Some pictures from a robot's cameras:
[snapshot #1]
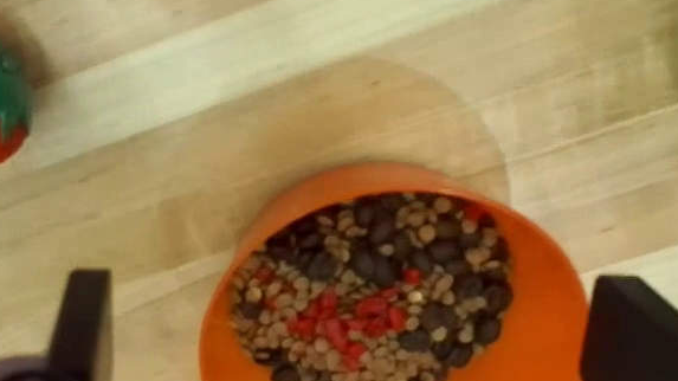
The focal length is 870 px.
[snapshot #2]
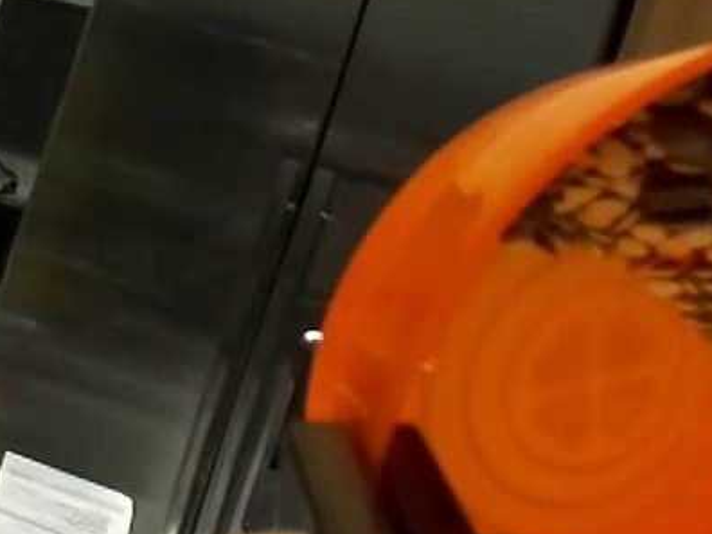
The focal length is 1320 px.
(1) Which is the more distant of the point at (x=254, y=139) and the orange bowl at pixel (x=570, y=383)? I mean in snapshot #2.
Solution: the point at (x=254, y=139)
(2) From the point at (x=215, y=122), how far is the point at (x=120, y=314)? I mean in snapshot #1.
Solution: 8.4cm
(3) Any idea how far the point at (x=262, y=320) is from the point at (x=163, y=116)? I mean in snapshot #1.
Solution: 7.8cm
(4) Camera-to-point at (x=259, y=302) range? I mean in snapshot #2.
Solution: 242.5cm
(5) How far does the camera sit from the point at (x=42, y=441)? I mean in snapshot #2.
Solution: 244.8cm
